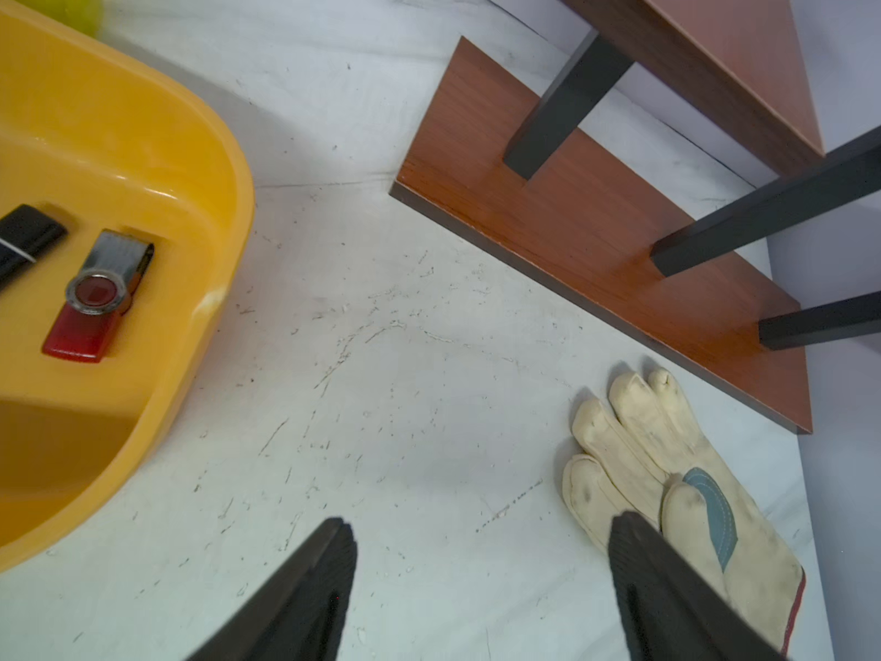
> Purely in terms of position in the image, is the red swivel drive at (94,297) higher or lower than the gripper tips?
In the image, the red swivel drive at (94,297) appears higher than the gripper tips.
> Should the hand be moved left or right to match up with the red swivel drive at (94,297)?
I'd say left.
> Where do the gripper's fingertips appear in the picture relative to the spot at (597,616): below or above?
The gripper's fingertips appear above the spot at (597,616) in the picture.
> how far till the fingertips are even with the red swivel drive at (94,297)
About 8.1 cm, forward only.
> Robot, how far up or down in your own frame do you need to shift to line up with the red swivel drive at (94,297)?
Moving 2.7 cm up aligns it.
